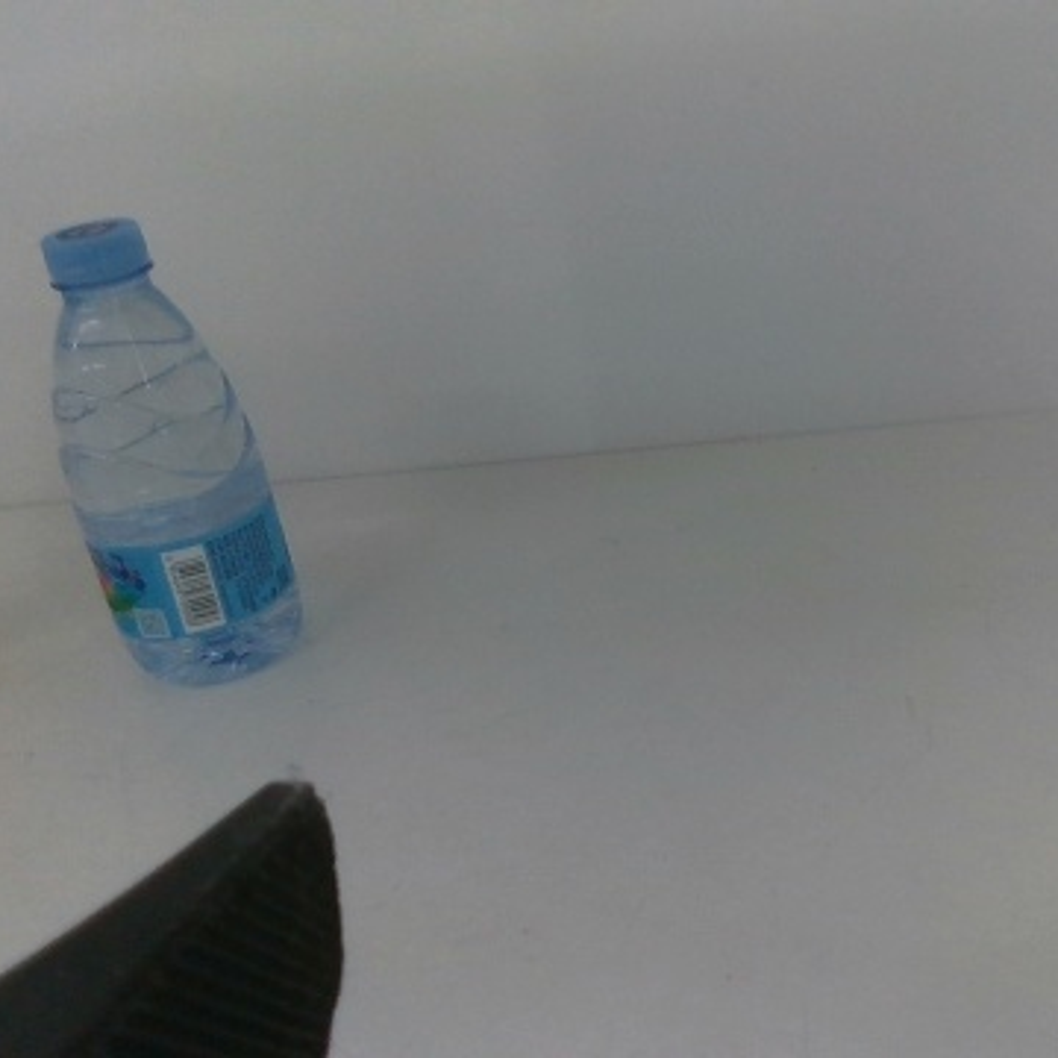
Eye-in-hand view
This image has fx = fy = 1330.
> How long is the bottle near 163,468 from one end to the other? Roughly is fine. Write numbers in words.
seventeen centimetres
